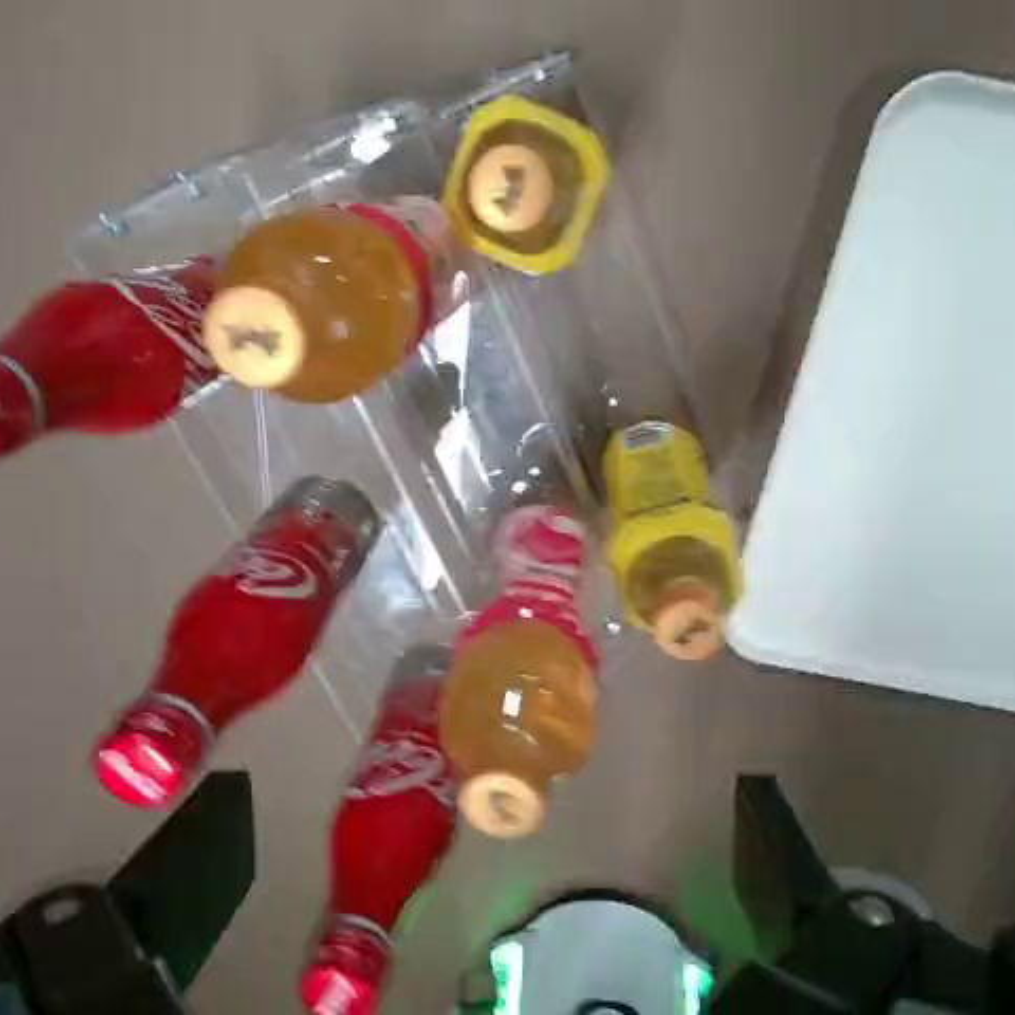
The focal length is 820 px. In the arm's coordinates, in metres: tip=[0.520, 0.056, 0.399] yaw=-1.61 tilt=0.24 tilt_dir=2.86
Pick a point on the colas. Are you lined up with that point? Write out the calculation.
Colas: at (223, 646)
Where the gripper would land: (574, 382)
Gap right in the picture ≈ -0.112 m
Gap up in the picture ≈ -0.037 m
Picture right, in the arm's axes = (cos(yaw), sin(yaw)) = (cos(-1.61), sin(-1.61)) = (-0.039, -0.999)
Picture up, in the arm's axes = (-sin(yaw), cos(yaw)) = (0.999, -0.039)
Move = gap right × picture right + gap up × picture up = -0.112 × (-0.039, -0.999) + (-0.037) × (0.999, -0.039) = (-0.033, 0.113) m
Goal = tip + move = (0.520, 0.056) + (-0.033, 0.113) = (0.487, 0.169) m
Distance to move = √((-0.033)² + 0.113²) = 0.118 m
Lined up (within 0.02 m)? 0.118 ≥ 0.02, so no
